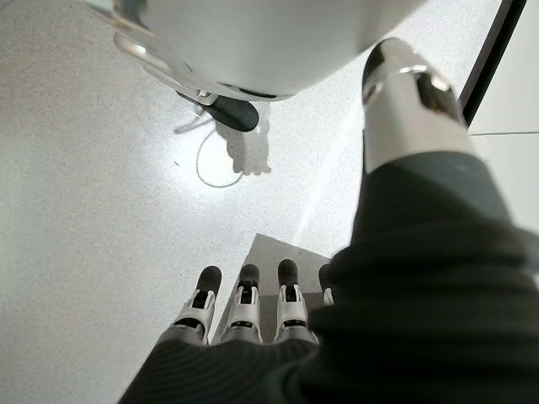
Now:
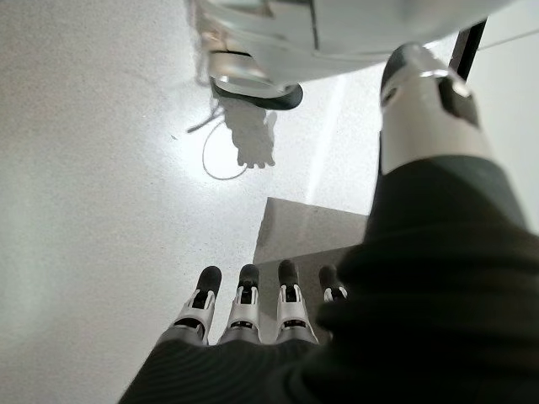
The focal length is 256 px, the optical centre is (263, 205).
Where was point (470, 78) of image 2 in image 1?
hidden
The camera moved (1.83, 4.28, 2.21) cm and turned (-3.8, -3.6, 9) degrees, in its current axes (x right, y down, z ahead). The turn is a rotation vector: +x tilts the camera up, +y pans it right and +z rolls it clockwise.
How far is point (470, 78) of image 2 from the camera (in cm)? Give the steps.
In image 1: hidden, so can't triangulate
Depth ≈ 47.5 cm
